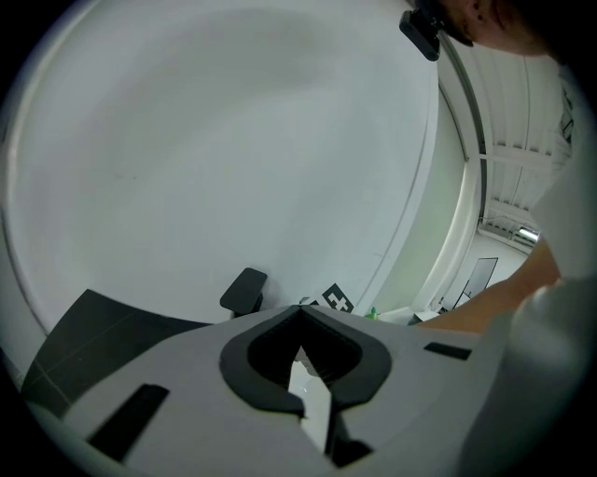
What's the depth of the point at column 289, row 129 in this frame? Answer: Estimated at 20.2cm.
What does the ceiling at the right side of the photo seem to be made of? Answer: White metal panels, it seems
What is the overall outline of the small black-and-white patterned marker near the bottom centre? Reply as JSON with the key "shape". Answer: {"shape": "square"}
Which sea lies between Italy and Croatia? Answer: The Adriatic Sea
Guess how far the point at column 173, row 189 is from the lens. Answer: Estimated at 16.8cm.
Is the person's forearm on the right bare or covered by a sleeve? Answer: The part of the forearm that can be seen is bare.
